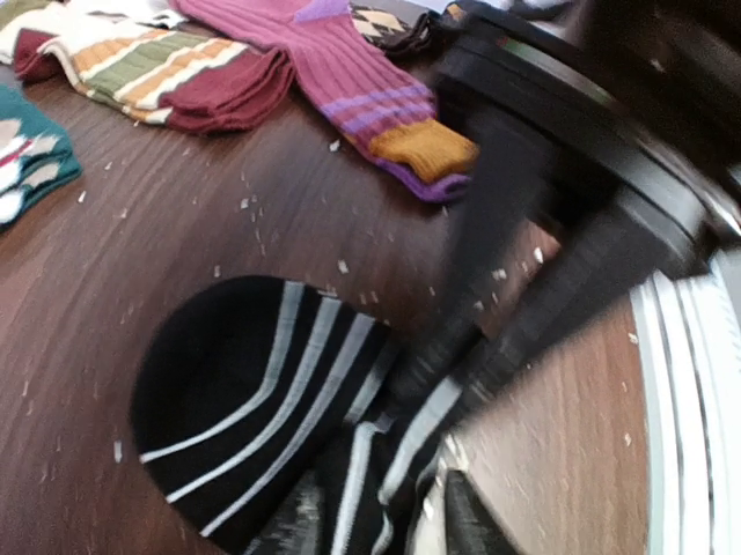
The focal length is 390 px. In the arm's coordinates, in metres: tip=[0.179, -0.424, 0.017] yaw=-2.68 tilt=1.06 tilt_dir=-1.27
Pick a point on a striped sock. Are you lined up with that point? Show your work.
Striped sock: at (266, 436)
Where the gripper would land if lowered vertically: (377, 489)
Error right in the image ~ -0.032 m
Error up in the image ~ 0.015 m
Image right, in the arm's axes = (cos(yaw), sin(yaw)) = (cos(-2.68), sin(-2.68)) = (-0.895, -0.445)
Image up, in the arm's axes = (-sin(yaw), cos(yaw)) = (0.445, -0.895)
Move = error right * image right + error up * image up = -0.032 * (-0.895, -0.445) + 0.015 * (0.445, -0.895) = (0.035, 0.001) m
Goal = tip + move = (0.179, -0.424) + (0.035, 0.001) = (0.214, -0.423) m
Distance to move = sqrt(0.035**2 + 0.001**2) = 0.035 m
Lined up (within 0.02 m)? 0.035 >= 0.02, so no
